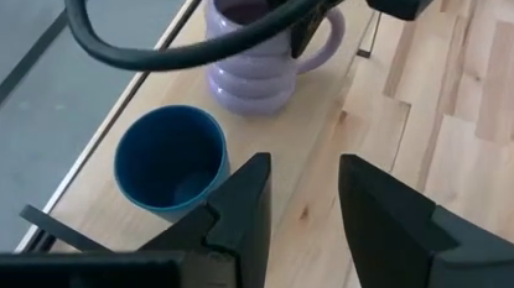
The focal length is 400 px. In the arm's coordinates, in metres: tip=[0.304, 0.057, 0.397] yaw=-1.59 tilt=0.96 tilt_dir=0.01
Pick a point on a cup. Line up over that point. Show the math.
Cup: at (171, 161)
Where the gripper would land: below the picture
Gap right in the picture ~ -0.101 m
Gap up in the picture ~ 0.101 m
Picture right, in the arm's axes = (cos(yaw), sin(yaw)) = (cos(-1.59), sin(-1.59)) = (-0.019, -1.000)
Picture up, in the arm's axes = (-sin(yaw), cos(yaw)) = (1.000, -0.019)
Move = gap right * picture right + gap up * picture up = -0.101 * (-0.019, -1.000) + 0.101 * (1.000, -0.019) = (0.103, 0.099) m
Target = tip + move = (0.304, 0.057) + (0.103, 0.099) = (0.407, 0.156) m
Distance to move = sqrt(0.103**2 + 0.099**2) = 0.143 m
Lined up before the move (within 0.02 m)? 0.143 >= 0.02, so no
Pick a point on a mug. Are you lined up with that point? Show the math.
Mug: at (257, 66)
Where the gripper would land: below the picture
Gap right in the picture ~ -0.028 m
Gap up in the picture ~ 0.159 m
Picture right, in the arm's axes = (cos(yaw), sin(yaw)) = (cos(-1.59), sin(-1.59)) = (-0.019, -1.000)
Picture up, in the arm's axes = (-sin(yaw), cos(yaw)) = (1.000, -0.019)
Move = gap right * picture right + gap up * picture up = -0.028 * (-0.019, -1.000) + 0.159 * (1.000, -0.019) = (0.160, 0.025) m
Target = tip + move = (0.304, 0.057) + (0.160, 0.025) = (0.464, 0.082) m
Distance to move = sqrt(0.160**2 + 0.025**2) = 0.162 m
Lined up (within 0.02 m)? 0.162 >= 0.02, so no
